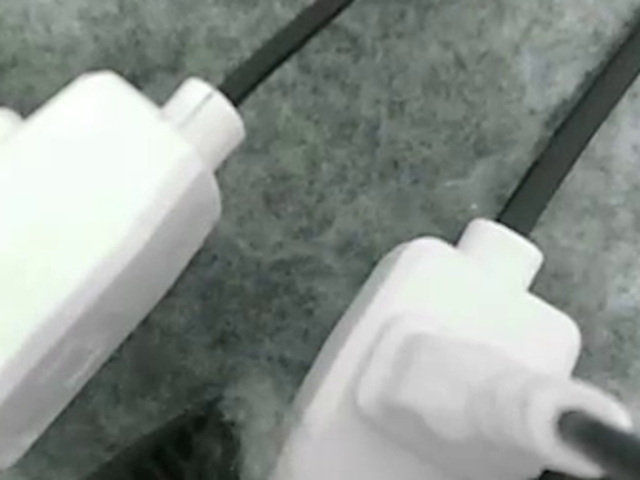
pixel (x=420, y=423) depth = 101 millimetres
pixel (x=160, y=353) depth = 128 millimetres
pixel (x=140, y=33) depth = 129 millimetres
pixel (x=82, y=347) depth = 106 millimetres
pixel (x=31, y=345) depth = 94 millimetres
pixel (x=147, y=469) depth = 107 millimetres
